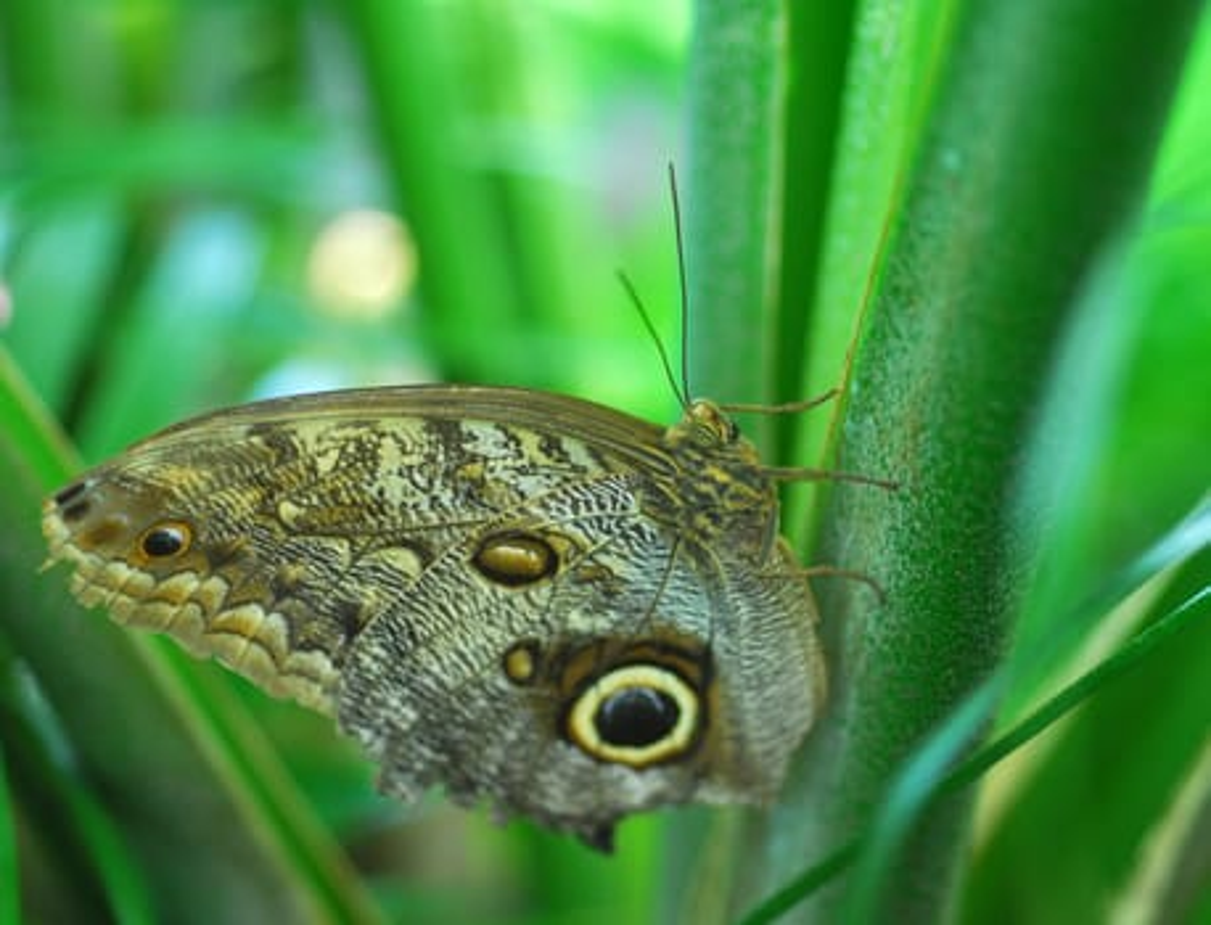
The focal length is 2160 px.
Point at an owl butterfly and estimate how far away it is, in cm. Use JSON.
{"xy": [477, 588], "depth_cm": 21.7}
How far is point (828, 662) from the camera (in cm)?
20.4
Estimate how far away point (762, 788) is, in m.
0.206
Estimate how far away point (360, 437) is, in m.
0.213
